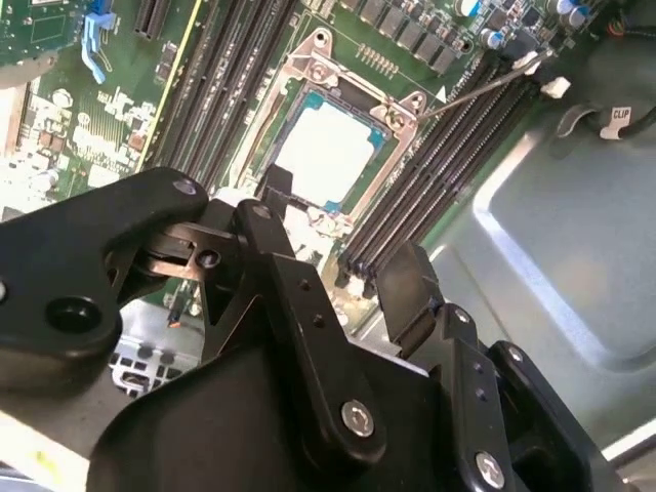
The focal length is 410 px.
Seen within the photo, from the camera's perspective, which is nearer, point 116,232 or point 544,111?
point 116,232

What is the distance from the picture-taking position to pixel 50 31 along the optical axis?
13.7 cm

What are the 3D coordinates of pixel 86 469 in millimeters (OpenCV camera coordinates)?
(-31, 29, 52)

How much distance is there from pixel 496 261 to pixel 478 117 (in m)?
0.075

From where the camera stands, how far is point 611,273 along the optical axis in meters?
0.153

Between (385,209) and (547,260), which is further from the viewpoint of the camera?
(385,209)

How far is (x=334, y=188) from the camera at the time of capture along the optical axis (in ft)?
0.717

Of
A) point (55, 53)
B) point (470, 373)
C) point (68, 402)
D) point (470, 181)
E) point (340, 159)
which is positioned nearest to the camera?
point (68, 402)

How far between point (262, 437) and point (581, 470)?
69mm

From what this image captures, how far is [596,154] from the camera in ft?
0.587

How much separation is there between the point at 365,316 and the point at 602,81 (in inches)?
7.46

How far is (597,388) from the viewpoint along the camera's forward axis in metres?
0.139

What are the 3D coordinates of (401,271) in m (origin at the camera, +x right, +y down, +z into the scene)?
(0.026, 0.009, 0.141)

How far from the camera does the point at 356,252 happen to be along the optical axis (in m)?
0.251

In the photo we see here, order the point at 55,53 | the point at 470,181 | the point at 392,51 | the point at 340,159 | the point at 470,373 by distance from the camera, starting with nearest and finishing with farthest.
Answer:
1. the point at 470,373
2. the point at 55,53
3. the point at 392,51
4. the point at 340,159
5. the point at 470,181

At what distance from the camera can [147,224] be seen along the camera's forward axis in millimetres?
84

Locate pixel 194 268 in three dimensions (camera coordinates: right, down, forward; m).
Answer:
(-0.033, 0.006, 0.100)

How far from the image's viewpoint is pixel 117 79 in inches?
7.30

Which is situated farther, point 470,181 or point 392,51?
point 470,181

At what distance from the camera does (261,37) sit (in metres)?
0.179

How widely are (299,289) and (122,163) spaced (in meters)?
0.170

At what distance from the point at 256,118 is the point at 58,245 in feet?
0.484

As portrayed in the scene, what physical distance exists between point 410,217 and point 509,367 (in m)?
0.141
